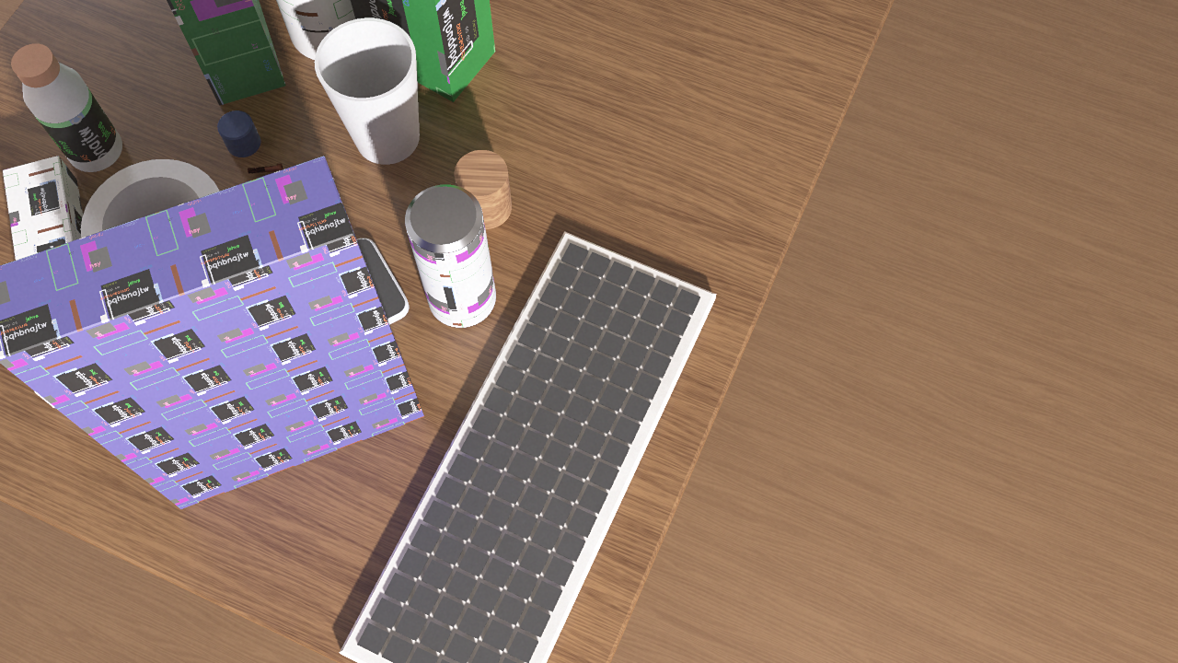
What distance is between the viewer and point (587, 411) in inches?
33.85

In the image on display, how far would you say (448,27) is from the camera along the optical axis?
35.73 inches

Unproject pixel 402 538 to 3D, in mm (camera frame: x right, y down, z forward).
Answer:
(-132, 146, 825)

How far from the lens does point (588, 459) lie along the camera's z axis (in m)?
0.845

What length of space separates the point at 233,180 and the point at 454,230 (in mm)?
269

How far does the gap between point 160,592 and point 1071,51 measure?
5.733 feet

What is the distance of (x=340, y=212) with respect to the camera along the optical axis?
615mm

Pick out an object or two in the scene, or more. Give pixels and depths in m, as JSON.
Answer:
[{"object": "cup", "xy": [370, 73], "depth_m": 0.938}, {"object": "can", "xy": [452, 254], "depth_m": 0.789}]

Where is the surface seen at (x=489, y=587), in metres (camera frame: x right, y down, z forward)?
(-0.069, 0.177, 0.808)

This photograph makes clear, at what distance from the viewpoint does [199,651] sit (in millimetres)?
1648

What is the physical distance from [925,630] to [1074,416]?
416 millimetres

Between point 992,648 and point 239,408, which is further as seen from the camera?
point 992,648

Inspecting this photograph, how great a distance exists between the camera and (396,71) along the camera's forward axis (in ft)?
3.060

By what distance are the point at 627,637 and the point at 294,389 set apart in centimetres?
102.2

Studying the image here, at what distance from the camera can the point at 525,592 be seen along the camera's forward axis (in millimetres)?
807

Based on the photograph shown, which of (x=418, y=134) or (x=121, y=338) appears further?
(x=418, y=134)

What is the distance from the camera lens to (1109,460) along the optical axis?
176.1 cm

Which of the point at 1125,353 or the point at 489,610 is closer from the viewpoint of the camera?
the point at 489,610
